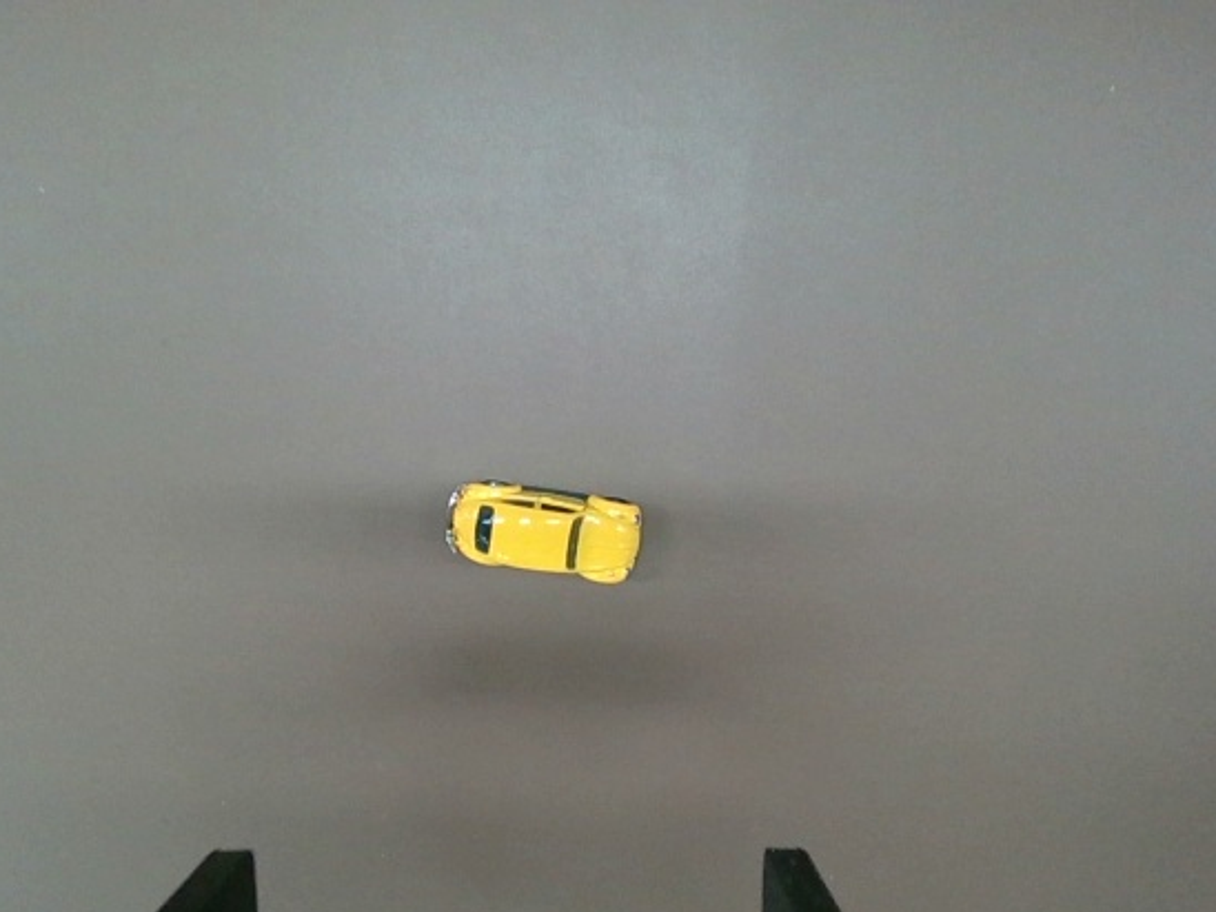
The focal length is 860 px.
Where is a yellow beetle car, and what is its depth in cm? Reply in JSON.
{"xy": [502, 522], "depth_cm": 46.4}
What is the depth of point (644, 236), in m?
0.461
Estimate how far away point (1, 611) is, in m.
0.516
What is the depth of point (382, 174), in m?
0.456
